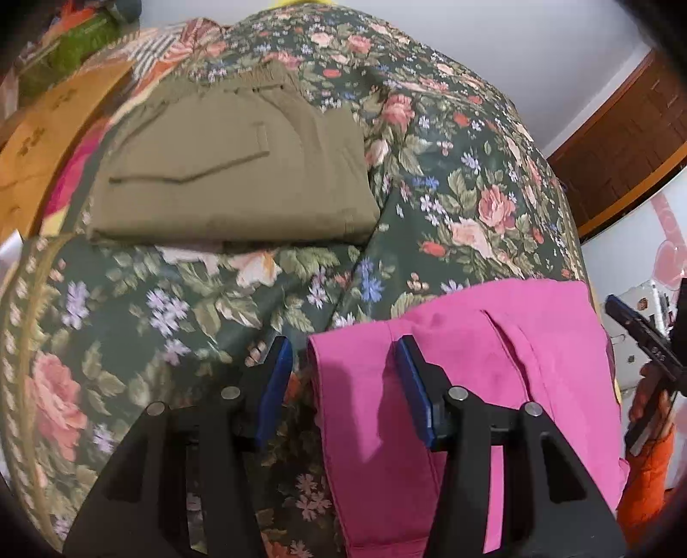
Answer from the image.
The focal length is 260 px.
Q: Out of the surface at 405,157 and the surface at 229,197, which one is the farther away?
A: the surface at 405,157
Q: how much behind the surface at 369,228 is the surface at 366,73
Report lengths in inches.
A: about 4.4 inches
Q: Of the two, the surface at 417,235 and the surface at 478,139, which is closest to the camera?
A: the surface at 417,235
